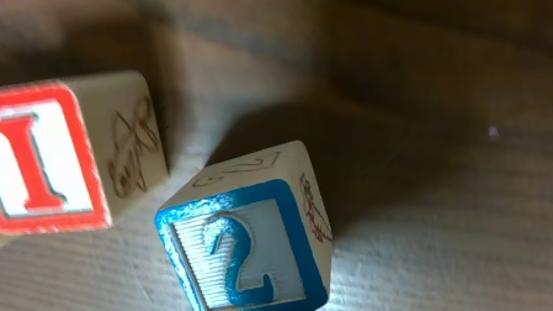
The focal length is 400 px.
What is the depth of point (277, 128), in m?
0.101
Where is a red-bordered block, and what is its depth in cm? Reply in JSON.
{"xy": [19, 124], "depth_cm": 7.8}
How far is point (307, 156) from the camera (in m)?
0.101
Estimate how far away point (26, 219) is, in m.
0.086
